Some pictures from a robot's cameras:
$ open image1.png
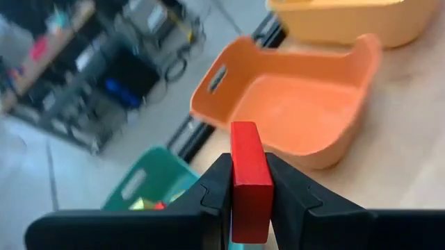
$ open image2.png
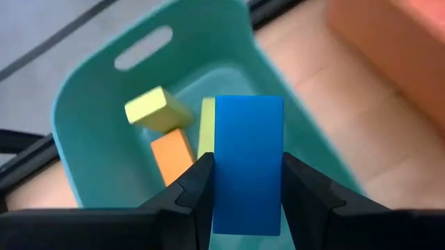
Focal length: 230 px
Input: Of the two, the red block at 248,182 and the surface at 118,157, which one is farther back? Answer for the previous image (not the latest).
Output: The surface at 118,157
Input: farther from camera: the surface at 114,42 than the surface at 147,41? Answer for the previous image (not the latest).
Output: No
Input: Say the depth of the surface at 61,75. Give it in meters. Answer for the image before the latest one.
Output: 1.91 meters
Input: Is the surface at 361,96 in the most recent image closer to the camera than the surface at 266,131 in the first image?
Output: Yes
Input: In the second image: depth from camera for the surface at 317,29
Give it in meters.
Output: 0.20 meters
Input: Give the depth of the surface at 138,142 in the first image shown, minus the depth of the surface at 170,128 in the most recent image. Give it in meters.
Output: 1.85 meters
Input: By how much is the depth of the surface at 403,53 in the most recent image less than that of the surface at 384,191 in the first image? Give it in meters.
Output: 0.07 meters
